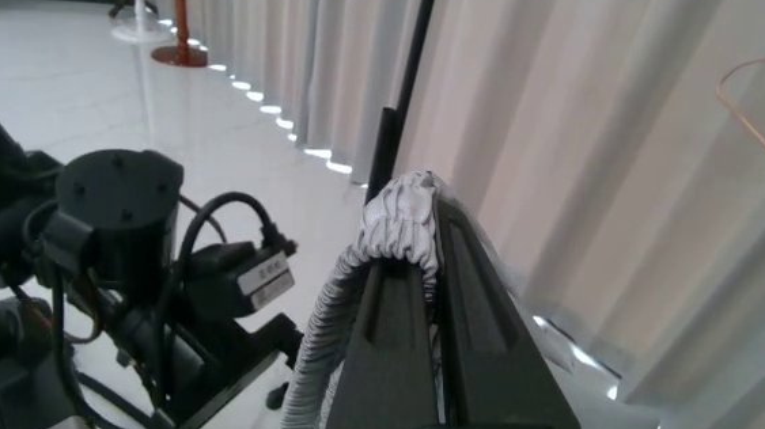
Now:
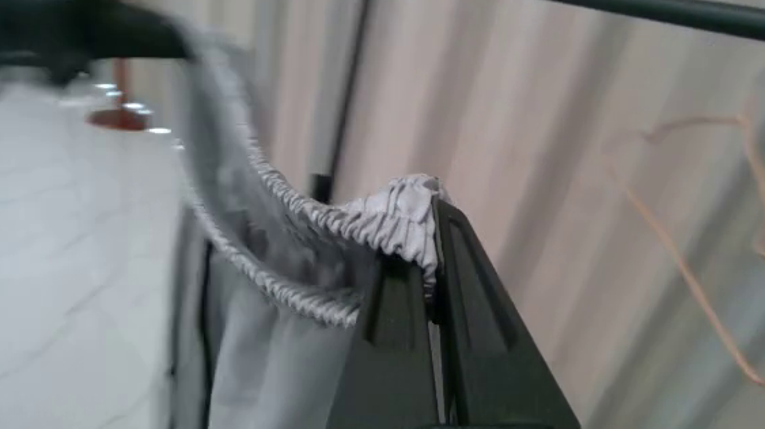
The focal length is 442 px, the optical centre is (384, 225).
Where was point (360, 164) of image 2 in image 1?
[421, 101]
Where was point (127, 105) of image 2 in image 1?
[188, 41]
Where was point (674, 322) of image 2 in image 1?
[761, 275]
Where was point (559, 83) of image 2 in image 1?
[653, 6]
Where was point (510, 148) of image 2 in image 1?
[588, 82]
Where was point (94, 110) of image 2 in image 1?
[156, 46]
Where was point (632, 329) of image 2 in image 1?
[710, 280]
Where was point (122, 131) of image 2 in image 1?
[184, 67]
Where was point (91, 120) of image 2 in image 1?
[154, 56]
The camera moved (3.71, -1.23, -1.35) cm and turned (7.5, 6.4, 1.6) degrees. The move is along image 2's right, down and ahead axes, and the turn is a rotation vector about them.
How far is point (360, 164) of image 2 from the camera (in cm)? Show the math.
In image 1: (421, 101)
Lens distortion: small
Corrected for the turn = (421, 101) rotated by (-7.5, -6.4, -1.6) degrees = (369, 162)
Parallax in x = 369 − 360 = 9 px, too small to triangulate
Estimated depth ≈ 182.9 cm
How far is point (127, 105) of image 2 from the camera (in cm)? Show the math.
In image 1: (188, 41)
Lens distortion: small
Corrected for the turn = (188, 41) rotated by (-7.5, -6.4, -1.6) degrees = (132, 104)
Parallax in x = 132 − 127 = 5 px, too small to triangulate
Estimated depth ≈ 306.5 cm
